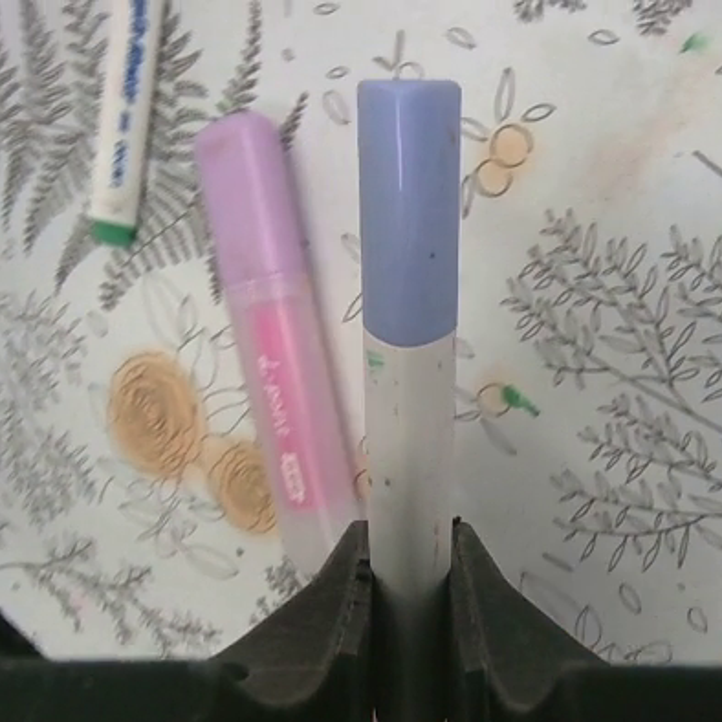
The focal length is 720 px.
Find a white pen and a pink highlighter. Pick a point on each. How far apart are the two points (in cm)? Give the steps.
White pen: pixel (407, 120), depth ≈ 7.7 cm
Pink highlighter: pixel (251, 215), depth ≈ 17.6 cm
Difference in the image plane ≈ 4.6 cm
Depth difference = 17.6 - 7.7 = 9.9 cm
Straight-line distance = √(difference in the image plane² + depth difference²) = √(4.6² + 9.9²) = 10.9 cm
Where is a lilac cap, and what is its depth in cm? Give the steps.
Pixel: (240, 156)
Edge pixels: (230, 116), (266, 277)
Size in the image = √((266 - 230)² + (277 - 116)²) = 165 px
Actual size ≈ 4.0 cm
Depth = focal length · actual size / size in the image = 720 · 4.0 / 165 = 17.5 cm
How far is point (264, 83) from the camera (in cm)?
18.8
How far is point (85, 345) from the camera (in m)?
0.232
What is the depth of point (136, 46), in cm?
19.4
